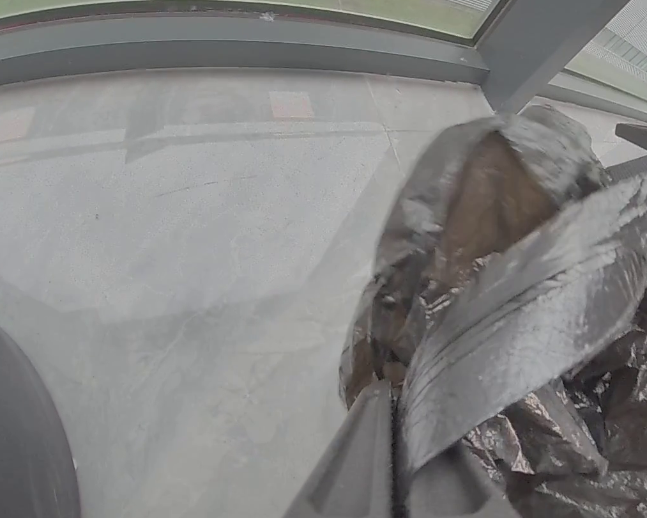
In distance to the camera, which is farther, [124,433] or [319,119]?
[319,119]

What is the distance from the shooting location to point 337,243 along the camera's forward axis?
36.0cm

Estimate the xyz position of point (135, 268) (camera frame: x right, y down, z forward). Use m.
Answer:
(-0.183, 0.013, 0.309)

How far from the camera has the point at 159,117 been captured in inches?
14.19

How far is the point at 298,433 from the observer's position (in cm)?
29.7

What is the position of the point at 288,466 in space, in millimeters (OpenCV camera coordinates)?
(-38, 190, 285)

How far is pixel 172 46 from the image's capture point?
0.357 meters

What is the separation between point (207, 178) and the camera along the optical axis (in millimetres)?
351

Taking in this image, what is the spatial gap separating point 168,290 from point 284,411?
0.154 metres

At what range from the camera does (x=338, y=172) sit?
0.382m

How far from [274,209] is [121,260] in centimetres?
16.3

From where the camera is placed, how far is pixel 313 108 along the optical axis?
0.403 metres

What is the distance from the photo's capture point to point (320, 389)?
12.34 inches

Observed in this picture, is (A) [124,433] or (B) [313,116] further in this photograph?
(B) [313,116]

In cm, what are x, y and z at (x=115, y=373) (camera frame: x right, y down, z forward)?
(-18.9, 10.5, 27.8)

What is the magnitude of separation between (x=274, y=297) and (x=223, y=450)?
0.149 m

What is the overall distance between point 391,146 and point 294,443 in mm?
358

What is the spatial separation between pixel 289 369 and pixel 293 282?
84 millimetres

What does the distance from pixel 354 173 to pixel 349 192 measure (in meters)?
0.027

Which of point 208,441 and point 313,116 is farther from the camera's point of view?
point 313,116

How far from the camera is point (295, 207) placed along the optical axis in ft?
1.188
